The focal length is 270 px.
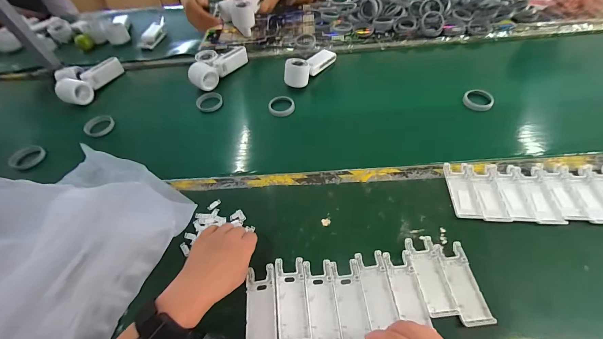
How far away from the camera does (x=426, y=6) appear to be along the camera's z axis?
774mm

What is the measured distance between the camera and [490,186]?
0.45m

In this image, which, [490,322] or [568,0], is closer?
[490,322]

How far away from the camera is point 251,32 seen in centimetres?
83.6

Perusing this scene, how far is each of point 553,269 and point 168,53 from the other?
1.02m

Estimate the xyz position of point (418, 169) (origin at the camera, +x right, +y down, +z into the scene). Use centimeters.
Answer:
(21.6, 0.0, 48.9)

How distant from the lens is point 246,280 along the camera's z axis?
0.38 meters

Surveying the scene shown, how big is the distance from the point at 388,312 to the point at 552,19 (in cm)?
95.4

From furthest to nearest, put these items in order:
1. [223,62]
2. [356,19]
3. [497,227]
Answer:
[356,19], [223,62], [497,227]

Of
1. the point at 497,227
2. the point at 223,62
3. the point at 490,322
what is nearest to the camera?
the point at 490,322

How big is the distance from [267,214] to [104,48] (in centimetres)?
85.1

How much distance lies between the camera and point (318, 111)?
121.2 cm

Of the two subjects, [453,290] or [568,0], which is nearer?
[453,290]

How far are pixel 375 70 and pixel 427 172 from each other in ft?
2.75

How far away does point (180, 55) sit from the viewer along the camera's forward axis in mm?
845

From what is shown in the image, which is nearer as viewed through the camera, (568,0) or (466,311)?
(466,311)

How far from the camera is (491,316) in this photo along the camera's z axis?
13.26 inches

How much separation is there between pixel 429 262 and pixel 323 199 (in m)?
0.19

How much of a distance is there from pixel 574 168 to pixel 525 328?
310 mm

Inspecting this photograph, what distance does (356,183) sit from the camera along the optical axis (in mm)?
479

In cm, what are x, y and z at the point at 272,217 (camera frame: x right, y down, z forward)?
(-4.7, 7.9, 44.9)

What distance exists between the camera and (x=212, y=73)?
66.8 centimetres

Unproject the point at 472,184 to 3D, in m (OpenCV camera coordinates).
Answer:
(0.294, 0.026, 0.452)
